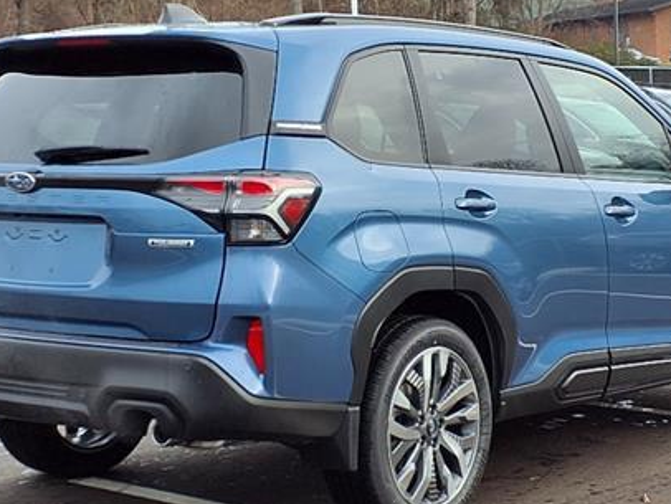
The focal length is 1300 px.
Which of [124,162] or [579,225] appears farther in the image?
[579,225]

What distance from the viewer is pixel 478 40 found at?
17.0ft

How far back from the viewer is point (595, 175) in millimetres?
5400

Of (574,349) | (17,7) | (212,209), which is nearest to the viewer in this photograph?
(212,209)

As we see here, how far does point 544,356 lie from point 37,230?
198 centimetres

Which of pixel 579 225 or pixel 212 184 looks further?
pixel 579 225

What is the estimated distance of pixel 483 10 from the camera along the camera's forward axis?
164ft

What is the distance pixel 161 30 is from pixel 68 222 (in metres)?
0.73

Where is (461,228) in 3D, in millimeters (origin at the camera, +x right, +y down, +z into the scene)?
(453, -83, 4640)

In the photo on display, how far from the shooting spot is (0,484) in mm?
5632

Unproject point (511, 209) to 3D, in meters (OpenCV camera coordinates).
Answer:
(0.66, -0.16, 4.86)

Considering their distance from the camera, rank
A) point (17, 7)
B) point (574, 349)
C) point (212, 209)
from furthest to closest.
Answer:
point (17, 7)
point (574, 349)
point (212, 209)

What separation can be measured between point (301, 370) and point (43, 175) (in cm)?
111

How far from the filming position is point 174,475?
567 cm

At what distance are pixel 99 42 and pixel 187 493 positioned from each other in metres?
1.93

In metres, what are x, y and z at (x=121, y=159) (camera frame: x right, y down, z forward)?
(-0.71, -0.31, 4.29)

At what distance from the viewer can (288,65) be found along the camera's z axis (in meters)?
4.36

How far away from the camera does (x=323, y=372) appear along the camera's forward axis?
4.17 metres

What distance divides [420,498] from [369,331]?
70 cm

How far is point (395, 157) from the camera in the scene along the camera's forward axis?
455cm

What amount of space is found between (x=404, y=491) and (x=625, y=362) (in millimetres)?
1395

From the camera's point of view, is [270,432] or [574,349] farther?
[574,349]

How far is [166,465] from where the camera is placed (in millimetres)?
5844
